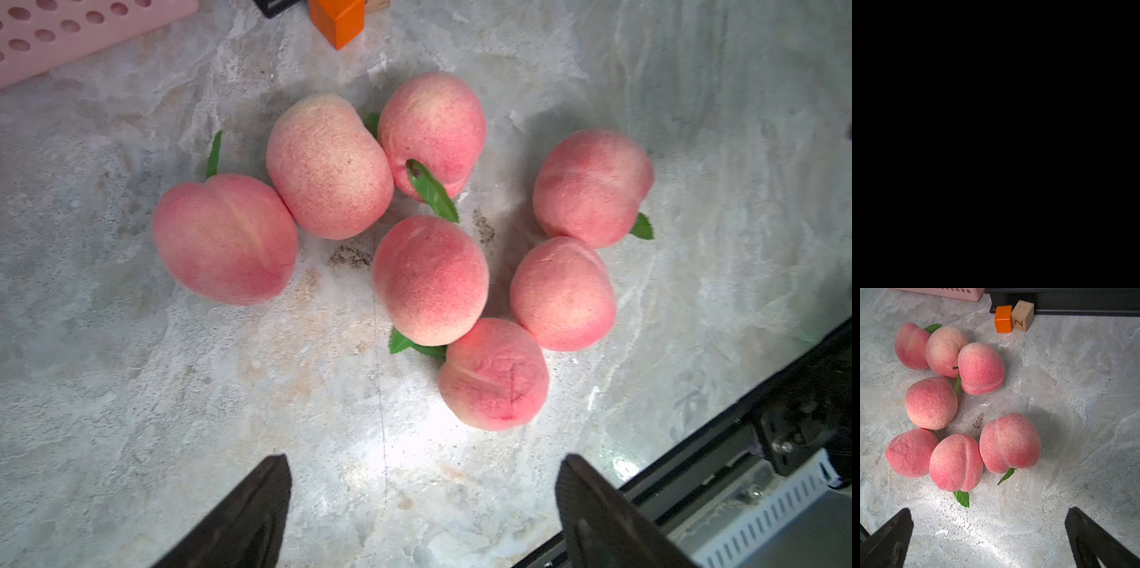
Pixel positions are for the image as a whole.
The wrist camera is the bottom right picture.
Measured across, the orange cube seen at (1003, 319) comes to 3.1 centimeters.
